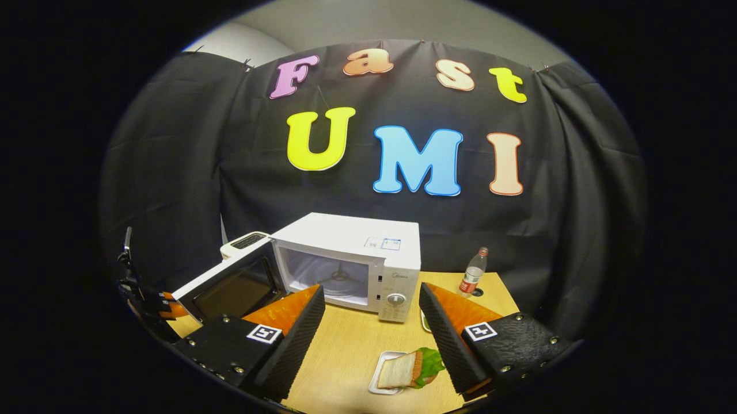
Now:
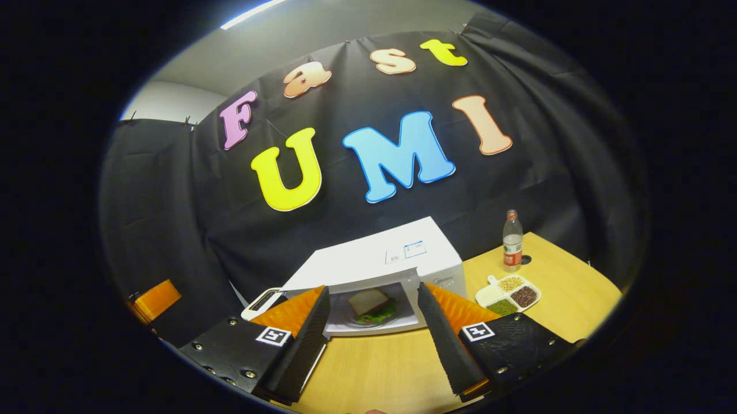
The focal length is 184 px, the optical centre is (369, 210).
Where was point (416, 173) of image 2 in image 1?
[424, 183]
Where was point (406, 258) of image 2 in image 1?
[381, 248]
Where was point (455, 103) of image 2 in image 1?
[490, 135]
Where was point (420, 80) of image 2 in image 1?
[470, 102]
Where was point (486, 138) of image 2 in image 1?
[501, 177]
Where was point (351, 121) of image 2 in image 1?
[390, 116]
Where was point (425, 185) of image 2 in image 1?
[427, 195]
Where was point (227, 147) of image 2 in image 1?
[272, 96]
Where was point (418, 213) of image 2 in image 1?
[409, 216]
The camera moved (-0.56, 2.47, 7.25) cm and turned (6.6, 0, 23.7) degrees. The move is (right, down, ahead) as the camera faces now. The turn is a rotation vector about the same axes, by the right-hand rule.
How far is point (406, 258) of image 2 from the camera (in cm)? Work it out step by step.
In image 1: (381, 248)
Lens distortion: too large to triangulate
Depth by eye ≈ 36.5 cm
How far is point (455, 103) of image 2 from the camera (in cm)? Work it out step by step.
In image 1: (490, 135)
Lens distortion: too large to triangulate
Depth by eye ≈ 54.2 cm
